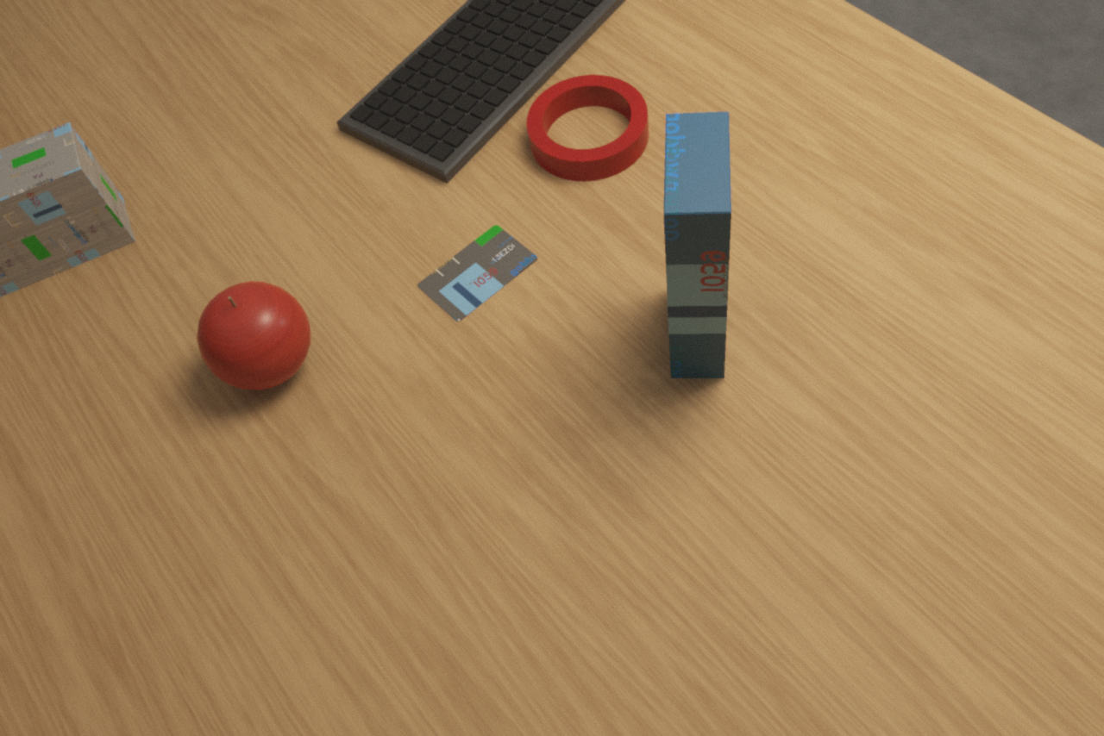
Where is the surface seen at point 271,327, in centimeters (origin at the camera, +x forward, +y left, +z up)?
(70.5, 20.0, 2.9)

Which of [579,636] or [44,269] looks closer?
[579,636]

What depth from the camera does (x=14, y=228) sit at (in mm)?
798

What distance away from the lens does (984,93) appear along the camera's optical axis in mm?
828

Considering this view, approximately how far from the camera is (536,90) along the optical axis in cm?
89.3

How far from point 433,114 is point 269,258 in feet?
0.63

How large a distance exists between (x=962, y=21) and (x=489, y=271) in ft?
5.73

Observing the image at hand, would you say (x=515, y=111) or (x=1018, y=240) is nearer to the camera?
(x=1018, y=240)

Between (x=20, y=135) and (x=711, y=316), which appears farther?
(x=20, y=135)

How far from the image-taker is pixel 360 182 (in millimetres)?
863

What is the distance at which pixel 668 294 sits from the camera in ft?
2.07

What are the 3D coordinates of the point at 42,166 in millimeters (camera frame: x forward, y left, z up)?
(788, 407, 161)

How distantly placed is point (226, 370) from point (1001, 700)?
54.8cm

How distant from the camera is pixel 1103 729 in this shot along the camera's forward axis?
0.56 m

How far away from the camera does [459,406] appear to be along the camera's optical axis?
2.385 ft

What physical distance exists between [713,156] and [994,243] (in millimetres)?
289

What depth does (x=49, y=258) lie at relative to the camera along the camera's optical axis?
0.83 m

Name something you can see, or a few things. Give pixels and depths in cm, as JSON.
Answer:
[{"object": "box", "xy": [697, 241], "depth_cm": 58.5}, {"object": "keyboard", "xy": [471, 79], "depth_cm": 89.2}]
